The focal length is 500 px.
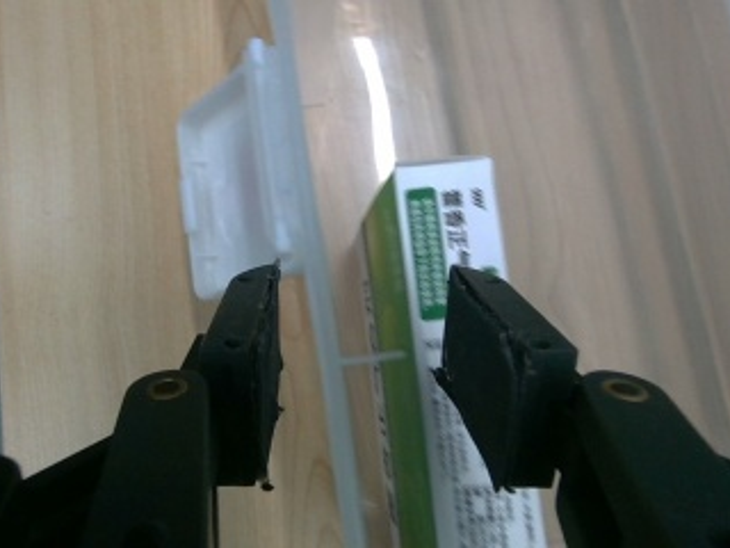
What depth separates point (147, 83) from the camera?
22.8 centimetres

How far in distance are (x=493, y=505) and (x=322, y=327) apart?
4.52 inches

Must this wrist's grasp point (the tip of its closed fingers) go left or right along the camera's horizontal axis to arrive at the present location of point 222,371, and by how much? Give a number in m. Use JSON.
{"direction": "left", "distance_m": 0.019}

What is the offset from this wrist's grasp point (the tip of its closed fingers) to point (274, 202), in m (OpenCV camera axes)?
(-0.022, -0.025, 0.017)

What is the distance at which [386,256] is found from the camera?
156 mm

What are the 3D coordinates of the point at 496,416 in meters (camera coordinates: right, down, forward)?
(0.020, 0.022, 0.080)

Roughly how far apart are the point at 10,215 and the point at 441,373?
20.8 centimetres

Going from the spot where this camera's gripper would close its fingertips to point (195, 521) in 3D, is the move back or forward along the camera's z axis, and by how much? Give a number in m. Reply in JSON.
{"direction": "back", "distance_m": 0.066}

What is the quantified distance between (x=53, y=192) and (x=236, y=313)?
0.608ft

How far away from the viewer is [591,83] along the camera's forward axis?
25.9 cm

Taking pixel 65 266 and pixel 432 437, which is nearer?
pixel 432 437

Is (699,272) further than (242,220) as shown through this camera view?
Yes

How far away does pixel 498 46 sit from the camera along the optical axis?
0.839 feet

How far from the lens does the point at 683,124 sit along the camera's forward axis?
0.858 feet

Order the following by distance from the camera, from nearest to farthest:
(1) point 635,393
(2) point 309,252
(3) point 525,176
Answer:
(1) point 635,393 → (2) point 309,252 → (3) point 525,176

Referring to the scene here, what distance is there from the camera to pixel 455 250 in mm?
136

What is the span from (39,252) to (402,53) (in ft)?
0.644

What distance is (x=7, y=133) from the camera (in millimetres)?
216

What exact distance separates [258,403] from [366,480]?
0.156m

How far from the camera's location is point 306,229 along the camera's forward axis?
0.420ft

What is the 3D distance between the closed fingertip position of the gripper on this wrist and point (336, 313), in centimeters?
11.3

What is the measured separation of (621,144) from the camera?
0.838 ft

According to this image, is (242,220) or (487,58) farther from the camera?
(487,58)

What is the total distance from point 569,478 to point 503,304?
0.091 feet

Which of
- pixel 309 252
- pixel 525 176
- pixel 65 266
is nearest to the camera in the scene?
pixel 309 252

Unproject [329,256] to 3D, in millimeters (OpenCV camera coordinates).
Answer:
(-17, -8, 228)

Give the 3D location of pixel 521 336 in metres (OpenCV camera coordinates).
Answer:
(0.023, 0.009, 0.076)
